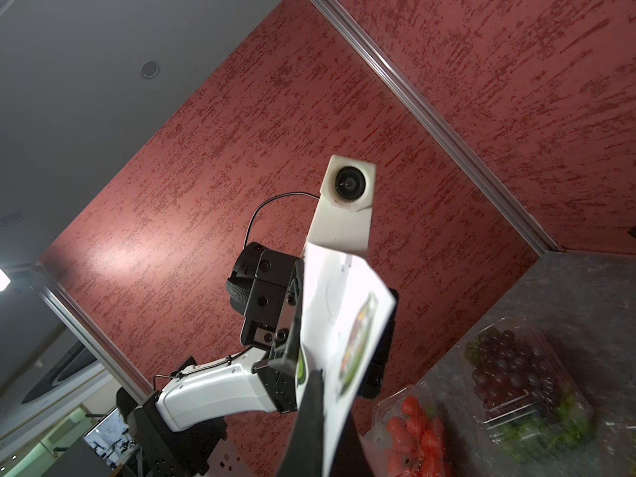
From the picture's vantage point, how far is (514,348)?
46.0 cm

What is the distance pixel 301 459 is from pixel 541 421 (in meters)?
0.489

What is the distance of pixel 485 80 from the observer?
501mm

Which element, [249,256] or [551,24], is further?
[551,24]

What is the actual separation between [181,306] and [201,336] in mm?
93

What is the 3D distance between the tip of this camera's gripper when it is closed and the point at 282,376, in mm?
183

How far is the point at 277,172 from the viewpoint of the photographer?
720 mm

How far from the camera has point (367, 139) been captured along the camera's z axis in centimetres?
71.5

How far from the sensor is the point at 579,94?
0.390 meters

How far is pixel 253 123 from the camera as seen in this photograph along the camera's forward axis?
71.5 cm

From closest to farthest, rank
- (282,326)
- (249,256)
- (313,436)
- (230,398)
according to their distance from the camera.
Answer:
(313,436), (282,326), (249,256), (230,398)

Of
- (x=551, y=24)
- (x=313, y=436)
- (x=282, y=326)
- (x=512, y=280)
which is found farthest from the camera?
(x=512, y=280)

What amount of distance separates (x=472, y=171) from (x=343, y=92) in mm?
391

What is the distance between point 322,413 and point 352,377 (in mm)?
14

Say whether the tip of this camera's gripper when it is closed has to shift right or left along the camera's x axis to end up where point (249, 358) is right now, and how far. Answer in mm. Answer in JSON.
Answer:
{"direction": "left", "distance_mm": 80}

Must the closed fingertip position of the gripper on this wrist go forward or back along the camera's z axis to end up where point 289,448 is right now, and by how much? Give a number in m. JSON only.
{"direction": "back", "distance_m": 0.031}

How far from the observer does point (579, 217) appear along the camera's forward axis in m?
0.565

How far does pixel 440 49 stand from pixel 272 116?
0.413 meters

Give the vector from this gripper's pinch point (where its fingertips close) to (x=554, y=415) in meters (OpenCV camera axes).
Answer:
(0.325, 0.179, 0.276)

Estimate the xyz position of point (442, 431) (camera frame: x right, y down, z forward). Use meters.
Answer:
(0.236, 0.340, 0.512)

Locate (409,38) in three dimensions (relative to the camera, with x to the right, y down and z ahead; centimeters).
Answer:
(20.0, -40.9, 57.9)

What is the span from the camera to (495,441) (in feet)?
1.340

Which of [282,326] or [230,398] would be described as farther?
[230,398]

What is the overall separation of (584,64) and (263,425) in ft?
3.118

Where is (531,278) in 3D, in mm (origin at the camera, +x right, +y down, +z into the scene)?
(528, 92, 661)

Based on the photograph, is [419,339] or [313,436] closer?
[313,436]

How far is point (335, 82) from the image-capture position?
71.1 cm
